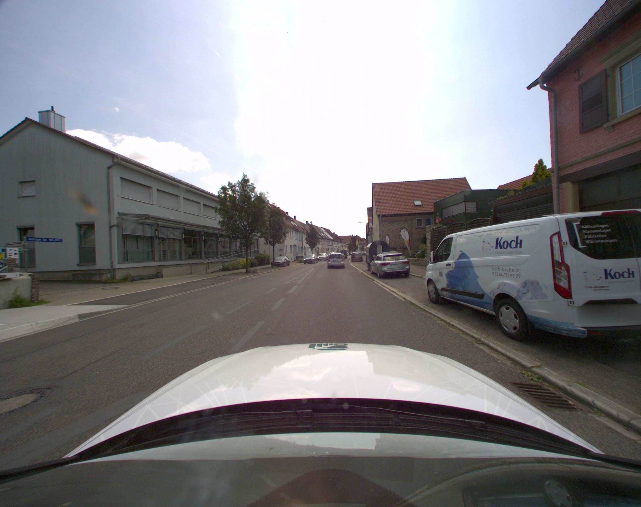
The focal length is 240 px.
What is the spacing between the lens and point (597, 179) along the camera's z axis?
26.9ft

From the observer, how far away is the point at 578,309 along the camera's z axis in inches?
127

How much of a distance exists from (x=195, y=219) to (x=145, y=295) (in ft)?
47.4

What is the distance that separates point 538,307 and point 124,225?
20968 mm

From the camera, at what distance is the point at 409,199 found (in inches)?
1497

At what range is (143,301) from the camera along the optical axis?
929cm

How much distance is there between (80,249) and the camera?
1584 cm

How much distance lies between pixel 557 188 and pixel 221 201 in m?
23.0

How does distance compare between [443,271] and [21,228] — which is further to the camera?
[21,228]

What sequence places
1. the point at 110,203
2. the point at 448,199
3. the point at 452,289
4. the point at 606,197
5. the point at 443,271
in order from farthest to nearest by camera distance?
the point at 448,199, the point at 110,203, the point at 606,197, the point at 443,271, the point at 452,289

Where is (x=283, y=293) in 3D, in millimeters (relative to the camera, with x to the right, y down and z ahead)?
(-1583, 1571, 9222)

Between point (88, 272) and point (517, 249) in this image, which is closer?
point (517, 249)

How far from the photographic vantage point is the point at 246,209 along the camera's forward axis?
2200 cm

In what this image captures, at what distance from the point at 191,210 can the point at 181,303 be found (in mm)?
17512

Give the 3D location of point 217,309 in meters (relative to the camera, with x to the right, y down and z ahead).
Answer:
(-3.28, 1.71, 7.29)

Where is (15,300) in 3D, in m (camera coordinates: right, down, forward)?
(-10.80, 1.66, 8.36)

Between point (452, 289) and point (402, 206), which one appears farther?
point (402, 206)

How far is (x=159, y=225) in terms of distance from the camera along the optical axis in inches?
749

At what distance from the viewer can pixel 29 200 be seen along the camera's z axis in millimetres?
16161

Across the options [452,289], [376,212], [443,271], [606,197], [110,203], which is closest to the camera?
[452,289]

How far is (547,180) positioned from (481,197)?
1842 cm

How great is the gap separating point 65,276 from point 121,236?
4.63 meters

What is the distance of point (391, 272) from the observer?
43.3ft
